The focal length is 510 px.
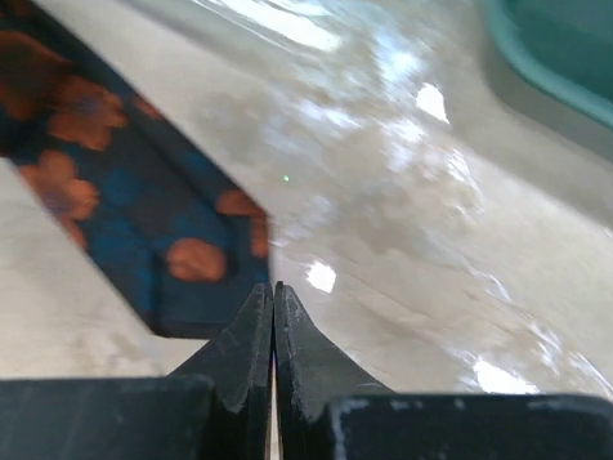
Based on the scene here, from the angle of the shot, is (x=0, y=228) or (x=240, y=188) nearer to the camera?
(x=240, y=188)

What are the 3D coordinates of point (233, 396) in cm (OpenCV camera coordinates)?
(-1.0, 2.3, 7.0)

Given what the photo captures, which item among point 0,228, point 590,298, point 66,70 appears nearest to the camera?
point 590,298

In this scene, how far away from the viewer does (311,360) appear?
3.49 inches

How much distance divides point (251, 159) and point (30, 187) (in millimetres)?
116

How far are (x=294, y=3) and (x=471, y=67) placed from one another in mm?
76

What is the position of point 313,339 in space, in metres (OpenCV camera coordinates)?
(0.001, 0.022, 0.101)

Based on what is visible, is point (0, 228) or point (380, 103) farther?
point (0, 228)

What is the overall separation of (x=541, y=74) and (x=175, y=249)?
159mm

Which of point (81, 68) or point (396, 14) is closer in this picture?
point (396, 14)

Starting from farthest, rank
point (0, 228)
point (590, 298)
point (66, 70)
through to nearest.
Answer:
point (0, 228) → point (66, 70) → point (590, 298)

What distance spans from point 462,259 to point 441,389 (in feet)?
0.592

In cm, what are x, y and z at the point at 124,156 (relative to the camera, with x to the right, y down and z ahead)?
(-8.2, -3.3, 22.5)

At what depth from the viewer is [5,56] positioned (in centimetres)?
19.5

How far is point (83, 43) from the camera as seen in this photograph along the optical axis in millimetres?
230

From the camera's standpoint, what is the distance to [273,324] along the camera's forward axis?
0.110 meters

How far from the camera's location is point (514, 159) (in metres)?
0.198

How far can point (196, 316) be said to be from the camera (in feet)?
0.735

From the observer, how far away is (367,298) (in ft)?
0.707

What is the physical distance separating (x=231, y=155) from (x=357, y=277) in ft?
0.249

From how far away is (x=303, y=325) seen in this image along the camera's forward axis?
10.9 centimetres

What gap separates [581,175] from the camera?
7.64 inches
